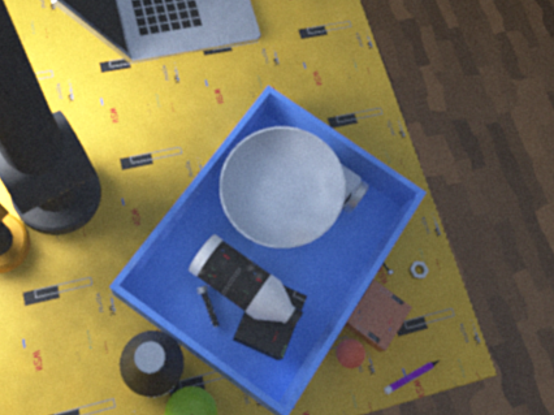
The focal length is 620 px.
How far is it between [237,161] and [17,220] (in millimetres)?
339

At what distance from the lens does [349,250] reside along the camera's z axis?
1004mm

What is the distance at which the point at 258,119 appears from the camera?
1045 mm

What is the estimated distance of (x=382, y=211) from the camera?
1.034m

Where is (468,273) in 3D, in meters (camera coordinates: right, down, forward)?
(0.514, 0.177, 1.705)

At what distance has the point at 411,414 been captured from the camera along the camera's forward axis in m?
1.569

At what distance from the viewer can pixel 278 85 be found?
1.074 m

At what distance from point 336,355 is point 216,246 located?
0.260 metres

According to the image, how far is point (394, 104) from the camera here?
43.35 inches

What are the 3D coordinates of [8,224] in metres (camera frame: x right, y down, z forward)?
(-0.396, 0.025, 0.890)

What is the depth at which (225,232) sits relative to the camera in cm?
97.7

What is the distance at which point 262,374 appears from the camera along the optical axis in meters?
0.924
